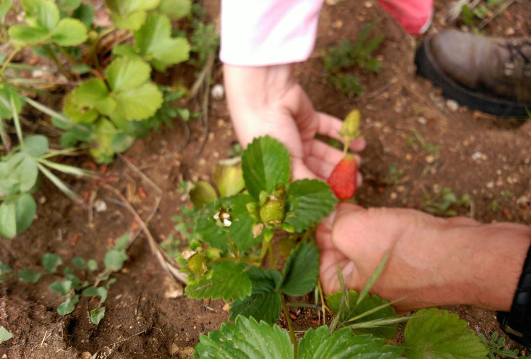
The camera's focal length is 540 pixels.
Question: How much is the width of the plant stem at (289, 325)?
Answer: Around 0.3 centimetres.

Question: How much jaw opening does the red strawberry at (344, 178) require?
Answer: Around 2.1 centimetres.

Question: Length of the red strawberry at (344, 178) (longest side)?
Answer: Around 3.6 centimetres.

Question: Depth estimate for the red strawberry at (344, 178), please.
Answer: Around 42.5 centimetres.

